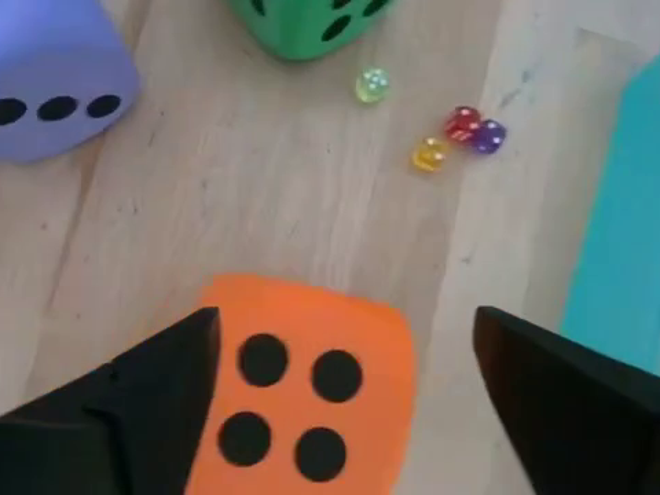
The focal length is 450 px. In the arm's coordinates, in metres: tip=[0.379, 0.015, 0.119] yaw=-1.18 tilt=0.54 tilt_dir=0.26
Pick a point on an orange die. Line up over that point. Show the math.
Orange die: pixel (333, 392)
Where the gripper would land: (322, 325)
Offset right in the picture: about 0.003 m
Offset up in the picture: about -0.023 m
Picture right, in the arm's axes = (cos(yaw), sin(yaw)) = (cos(-1.18), sin(-1.18)) = (0.381, -0.925)
Picture up, in the arm's axes = (-sin(yaw), cos(yaw)) = (0.925, 0.381)
Move = offset right * picture right + offset up * picture up = 0.003 * (0.381, -0.925) + (-0.023) * (0.925, 0.381) = (-0.020, -0.012) m
New position = tip + move = (0.379, 0.015) + (-0.020, -0.012) = (0.359, 0.003) m
Length of the move = sqrt((-0.020)^2 + (-0.012)^2) = 0.023 m
Lined up to begin with (within 0.02 m)? 0.023 >= 0.02, so no
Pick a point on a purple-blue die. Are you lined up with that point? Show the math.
Purple-blue die: pixel (488, 138)
Where the gripper would land: (322, 325)
Offset right in the picture: about 0.096 m
Offset up in the picture: about 0.099 m
Picture right, in the arm's axes = (cos(yaw), sin(yaw)) = (cos(-1.18), sin(-1.18)) = (0.381, -0.925)
Picture up, in the arm's axes = (-sin(yaw), cos(yaw)) = (0.925, 0.381)
Move = offset right * picture right + offset up * picture up = 0.096 * (0.381, -0.925) + 0.099 * (0.925, 0.381) = (0.128, -0.051) m
New position = tip + move = (0.379, 0.015) + (0.128, -0.051) = (0.507, -0.036) m
Length of the move = sqrt(0.128^2 + (-0.051)^2) = 0.138 m
Lined up (within 0.02 m)? 0.138 >= 0.02, so no
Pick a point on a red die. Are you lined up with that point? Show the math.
Red die: pixel (464, 121)
Where the gripper would land: (322, 325)
Offset right in the picture: about 0.082 m
Offset up in the picture: about 0.107 m
Picture right, in the arm's axes = (cos(yaw), sin(yaw)) = (cos(-1.18), sin(-1.18)) = (0.381, -0.925)
Picture up, in the arm's axes = (-sin(yaw), cos(yaw)) = (0.925, 0.381)
Move = offset right * picture right + offset up * picture up = 0.082 * (0.381, -0.925) + 0.107 * (0.925, 0.381) = (0.130, -0.035) m
New position = tip + move = (0.379, 0.015) + (0.130, -0.035) = (0.509, -0.020) m
Length of the move = sqrt(0.130^2 + (-0.035)^2) = 0.135 m
Lined up (within 0.02 m)? 0.135 >= 0.02, so no
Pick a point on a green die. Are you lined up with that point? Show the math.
Green die: pixel (303, 28)
Where the gripper would land: (322, 325)
Offset right in the picture: about -0.006 m
Offset up in the picture: about 0.132 m
Picture right, in the arm's axes = (cos(yaw), sin(yaw)) = (cos(-1.18), sin(-1.18)) = (0.381, -0.925)
Picture up, in the arm's axes = (-sin(yaw), cos(yaw)) = (0.925, 0.381)
Move = offset right * picture right + offset up * picture up = -0.006 * (0.381, -0.925) + 0.132 * (0.925, 0.381) = (0.120, 0.056) m
New position = tip + move = (0.379, 0.015) + (0.120, 0.056) = (0.499, 0.071) m
Length of the move = sqrt(0.120^2 + 0.056^2) = 0.132 m
Lined up (within 0.02 m)? 0.132 >= 0.02, so no
